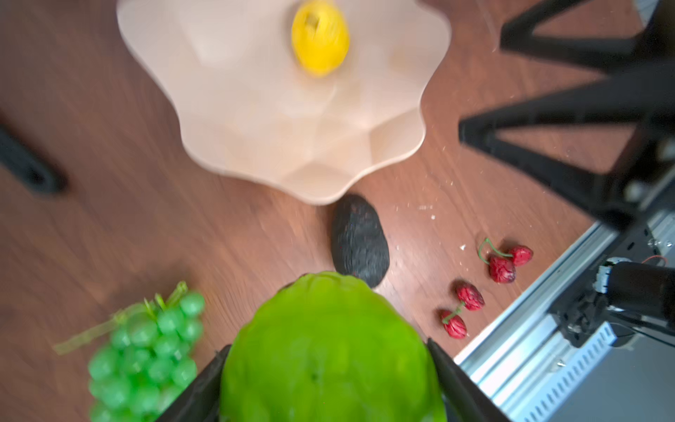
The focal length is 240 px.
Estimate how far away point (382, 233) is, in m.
0.228
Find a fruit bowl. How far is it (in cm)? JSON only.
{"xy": [280, 128], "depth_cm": 23.6}
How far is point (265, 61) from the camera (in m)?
0.238
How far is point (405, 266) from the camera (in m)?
0.288
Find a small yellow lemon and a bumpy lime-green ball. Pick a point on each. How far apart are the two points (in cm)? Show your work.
Small yellow lemon: pixel (320, 32), depth ≈ 20.2 cm
Bumpy lime-green ball: pixel (329, 358), depth ≈ 6.5 cm
Difference in the image plane ≈ 18.5 cm
Depth difference = 20.2 - 6.5 = 13.7 cm
Total distance = √(difference in the image plane² + depth difference²) = √(18.5² + 13.7²) = 23.0 cm
